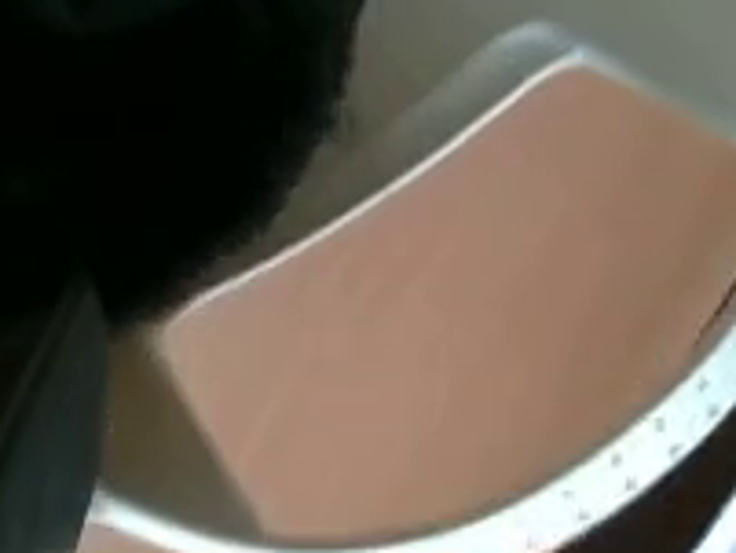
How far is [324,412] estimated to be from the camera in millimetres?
648

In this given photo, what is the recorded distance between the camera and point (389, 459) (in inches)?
26.41

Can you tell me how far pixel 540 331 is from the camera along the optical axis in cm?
67.7

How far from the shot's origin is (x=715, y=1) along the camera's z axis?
262 millimetres

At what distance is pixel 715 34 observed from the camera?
256mm

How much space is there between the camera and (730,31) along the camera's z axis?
253 millimetres

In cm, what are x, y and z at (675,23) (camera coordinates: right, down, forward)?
(6.8, -5.5, 26.5)

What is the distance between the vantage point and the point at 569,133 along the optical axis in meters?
0.644

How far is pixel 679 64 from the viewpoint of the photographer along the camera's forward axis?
0.257 meters

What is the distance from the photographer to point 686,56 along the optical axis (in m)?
0.256

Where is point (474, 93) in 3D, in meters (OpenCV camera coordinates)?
(0.026, -0.043, 0.285)

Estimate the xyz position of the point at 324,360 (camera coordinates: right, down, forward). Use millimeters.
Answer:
(-22, 45, 639)
